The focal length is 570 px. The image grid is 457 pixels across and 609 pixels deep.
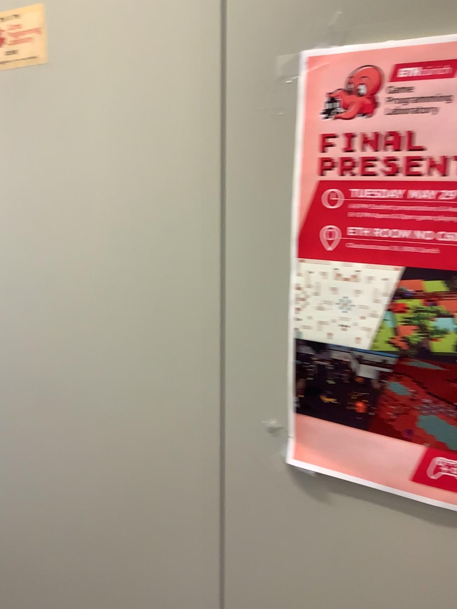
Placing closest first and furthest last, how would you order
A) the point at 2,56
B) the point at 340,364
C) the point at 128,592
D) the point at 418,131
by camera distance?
the point at 418,131 → the point at 340,364 → the point at 2,56 → the point at 128,592

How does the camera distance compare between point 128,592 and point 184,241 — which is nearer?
point 184,241

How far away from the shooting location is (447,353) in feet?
1.70

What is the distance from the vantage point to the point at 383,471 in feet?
1.90

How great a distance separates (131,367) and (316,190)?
1.09 ft

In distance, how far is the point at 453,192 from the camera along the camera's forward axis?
49 centimetres

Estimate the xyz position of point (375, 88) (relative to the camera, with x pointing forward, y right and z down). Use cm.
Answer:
(51, 13, -19)

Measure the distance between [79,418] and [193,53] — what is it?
50cm

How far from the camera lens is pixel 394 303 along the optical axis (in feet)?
1.75

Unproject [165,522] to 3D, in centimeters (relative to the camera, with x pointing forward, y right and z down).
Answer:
(75, -8, 28)

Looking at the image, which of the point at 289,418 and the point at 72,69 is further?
the point at 72,69

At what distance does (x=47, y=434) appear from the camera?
836 mm

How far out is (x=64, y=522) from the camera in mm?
855

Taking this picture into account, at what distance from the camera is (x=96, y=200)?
0.70 metres

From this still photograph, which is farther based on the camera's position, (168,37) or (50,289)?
(50,289)

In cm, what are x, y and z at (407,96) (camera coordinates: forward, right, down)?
(49, 15, -18)

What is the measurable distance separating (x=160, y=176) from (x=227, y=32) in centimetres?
17

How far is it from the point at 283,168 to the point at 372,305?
0.16 metres

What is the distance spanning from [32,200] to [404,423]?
21.3 inches

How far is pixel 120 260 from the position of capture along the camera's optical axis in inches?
27.6

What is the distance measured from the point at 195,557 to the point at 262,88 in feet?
1.86

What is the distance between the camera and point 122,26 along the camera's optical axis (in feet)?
2.07

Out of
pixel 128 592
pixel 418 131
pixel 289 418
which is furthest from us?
pixel 128 592
